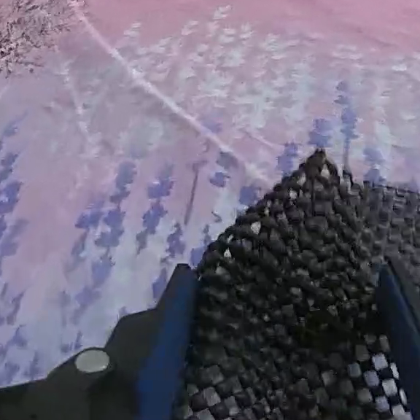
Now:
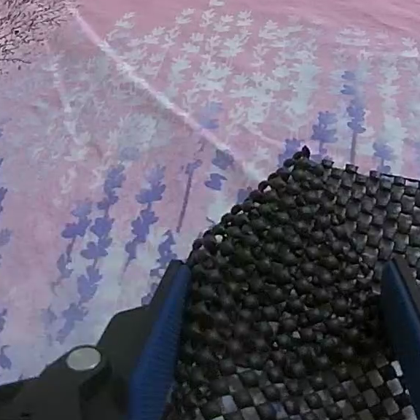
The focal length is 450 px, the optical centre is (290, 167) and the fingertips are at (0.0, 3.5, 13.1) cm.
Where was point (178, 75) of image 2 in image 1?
[184, 82]
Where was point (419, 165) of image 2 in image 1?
[406, 169]
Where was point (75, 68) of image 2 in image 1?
[86, 72]
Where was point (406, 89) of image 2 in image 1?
[395, 99]
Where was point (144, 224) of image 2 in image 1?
[154, 216]
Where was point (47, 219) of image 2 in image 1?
[62, 210]
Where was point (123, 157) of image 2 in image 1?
[133, 155]
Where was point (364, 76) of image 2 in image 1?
[357, 87]
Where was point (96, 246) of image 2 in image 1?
[109, 236]
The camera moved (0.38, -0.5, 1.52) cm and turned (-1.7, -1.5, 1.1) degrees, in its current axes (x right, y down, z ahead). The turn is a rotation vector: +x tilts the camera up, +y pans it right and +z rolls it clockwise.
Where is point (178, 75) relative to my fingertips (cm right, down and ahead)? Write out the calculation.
In image 1: (184, 82)
Lens distortion: small
Without the rotation = (184, 82) rotated by (1.7, 1.5, -1.1) degrees = (194, 71)
Disparity in x = 194 - 178 = 16 px
Pixels from centre = 194 - 290 = -96 px
Depth = (focal length * move right - pixels from centre * move ahead) / disparity = (450 * 0.38 - (-96) * 1.52) / 16 = (171 - (-145.92)) / 16 = 316.92 / 16 = 19.8 cm
Right of the camera ≈ -5.1 cm
Down from the camera ≈ -4.2 cm
Offset = (right, down, depth) - fingertips = (-5.1, -4.2, 19.8) - (0.0, 3.5, 13.1) = (-5.1, -7.7, 6.7) cm
Between the fingers? no
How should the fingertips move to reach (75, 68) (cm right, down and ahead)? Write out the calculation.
In image 1: (86, 72)
Lens distortion: too large to triangulate
Depth by eye ≈ 19.4 cm
Right of the camera ≈ -10.3 cm
Down from the camera ≈ -4.7 cm
Offset = (right, down, depth) - fingertips = (-10.3, -4.7, 19.4) - (0.0, 3.5, 13.1) = (-10.3, -8.2, 6.3) cm
Between the fingers? no
